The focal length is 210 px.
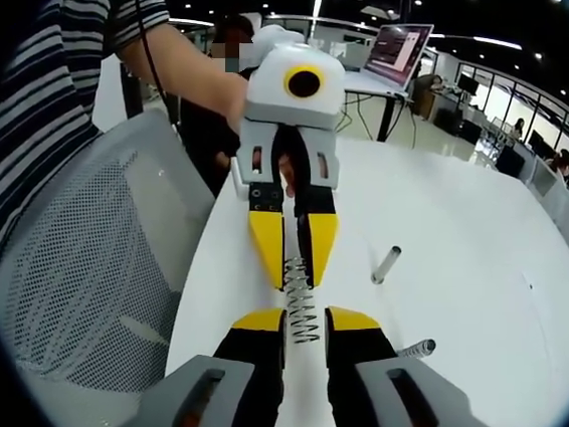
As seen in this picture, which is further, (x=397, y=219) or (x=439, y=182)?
(x=439, y=182)

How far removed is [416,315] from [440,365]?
7.1 centimetres

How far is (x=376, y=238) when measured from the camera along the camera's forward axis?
275 millimetres

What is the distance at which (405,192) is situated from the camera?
0.36 m

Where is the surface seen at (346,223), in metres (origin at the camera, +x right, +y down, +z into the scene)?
(0.088, 0.014, 0.296)

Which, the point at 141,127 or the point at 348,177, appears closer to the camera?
the point at 141,127

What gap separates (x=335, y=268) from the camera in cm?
24.0

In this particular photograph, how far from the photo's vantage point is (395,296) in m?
0.21

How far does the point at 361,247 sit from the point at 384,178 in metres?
0.20

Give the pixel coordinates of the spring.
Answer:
(299, 298)

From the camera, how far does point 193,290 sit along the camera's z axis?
211mm

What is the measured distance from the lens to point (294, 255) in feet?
0.85

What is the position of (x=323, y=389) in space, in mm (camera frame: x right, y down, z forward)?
(31, 156, 139)

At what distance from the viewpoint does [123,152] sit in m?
0.18

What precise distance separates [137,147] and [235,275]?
0.637 ft

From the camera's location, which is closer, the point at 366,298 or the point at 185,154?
the point at 366,298

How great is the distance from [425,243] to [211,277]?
29.9cm

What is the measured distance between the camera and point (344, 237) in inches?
10.88
